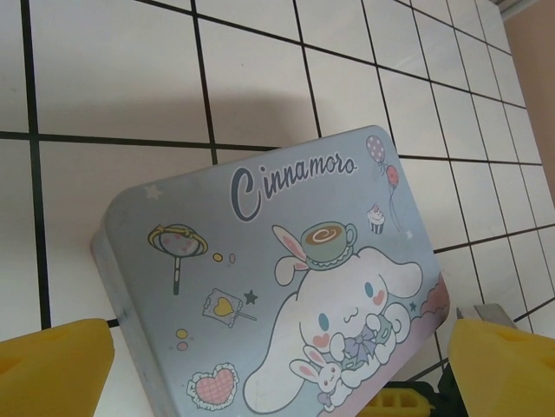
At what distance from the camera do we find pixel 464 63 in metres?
0.48

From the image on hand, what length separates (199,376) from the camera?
0.12 metres

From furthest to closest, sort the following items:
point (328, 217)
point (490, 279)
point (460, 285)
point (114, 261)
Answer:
1. point (490, 279)
2. point (460, 285)
3. point (328, 217)
4. point (114, 261)

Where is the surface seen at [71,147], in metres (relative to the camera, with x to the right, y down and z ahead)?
(-0.110, -0.034, 0.183)

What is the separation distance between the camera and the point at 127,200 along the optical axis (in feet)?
0.40

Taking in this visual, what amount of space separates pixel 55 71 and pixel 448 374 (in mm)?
310

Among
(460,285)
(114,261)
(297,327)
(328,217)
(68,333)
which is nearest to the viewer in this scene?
(68,333)

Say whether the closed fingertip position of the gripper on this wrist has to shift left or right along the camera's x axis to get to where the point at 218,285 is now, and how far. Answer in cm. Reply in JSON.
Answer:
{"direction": "left", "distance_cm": 2.4}

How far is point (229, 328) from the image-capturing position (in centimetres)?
13.1

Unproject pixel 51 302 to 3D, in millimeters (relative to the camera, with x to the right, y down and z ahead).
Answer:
(-108, 45, 164)

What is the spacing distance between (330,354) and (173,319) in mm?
75

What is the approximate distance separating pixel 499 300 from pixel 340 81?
31.2cm

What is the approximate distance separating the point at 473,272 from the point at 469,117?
20.9cm

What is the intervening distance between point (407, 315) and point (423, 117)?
0.902 feet

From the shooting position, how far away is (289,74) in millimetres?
284

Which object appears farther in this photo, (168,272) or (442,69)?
(442,69)

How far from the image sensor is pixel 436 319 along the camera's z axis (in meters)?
0.20

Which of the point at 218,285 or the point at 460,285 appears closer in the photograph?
the point at 218,285

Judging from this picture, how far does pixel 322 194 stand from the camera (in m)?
0.17

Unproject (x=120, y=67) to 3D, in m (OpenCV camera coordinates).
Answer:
(-0.094, -0.087, 0.207)

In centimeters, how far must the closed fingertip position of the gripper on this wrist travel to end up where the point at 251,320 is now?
4.6

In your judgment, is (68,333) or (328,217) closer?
(68,333)

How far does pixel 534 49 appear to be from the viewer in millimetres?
603

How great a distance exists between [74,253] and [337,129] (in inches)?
8.82

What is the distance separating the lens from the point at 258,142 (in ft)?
0.83

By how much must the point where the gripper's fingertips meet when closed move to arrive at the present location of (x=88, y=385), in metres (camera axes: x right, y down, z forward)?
(-0.048, 0.009, -0.010)

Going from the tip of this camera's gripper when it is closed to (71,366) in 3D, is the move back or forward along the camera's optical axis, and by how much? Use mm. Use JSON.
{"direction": "back", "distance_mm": 17}
